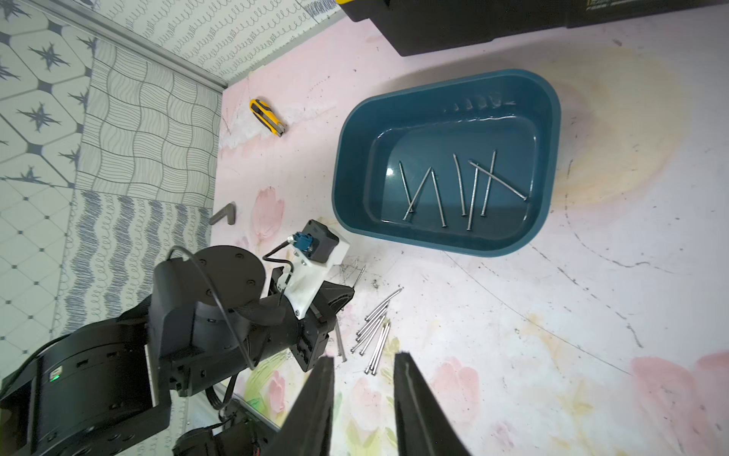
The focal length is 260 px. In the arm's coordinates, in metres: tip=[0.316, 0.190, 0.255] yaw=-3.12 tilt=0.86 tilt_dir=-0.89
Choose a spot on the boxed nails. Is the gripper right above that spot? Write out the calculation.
Boxed nails: pixel (489, 178)
Spot straight below the gripper: (486, 304)
Gap right in the picture ≈ 0.016 m
Gap up in the picture ≈ 0.133 m
Picture right, in the arm's axes = (cos(yaw), sin(yaw)) = (cos(-3.12), sin(-3.12)) = (-1.000, -0.022)
Picture up, in the arm's axes = (-sin(yaw), cos(yaw)) = (0.022, -1.000)
Move = gap right × picture right + gap up × picture up = 0.016 × (-1.000, -0.022) + 0.133 × (0.022, -1.000) = (-0.013, -0.133) m
Goal = tip + move = (0.316, 0.190) + (-0.013, -0.133) = (0.303, 0.057) m
Length of the move = √((-0.013)² + (-0.133)²) = 0.134 m
Lined up (within 0.02 m)? 0.134 ≥ 0.02, so no
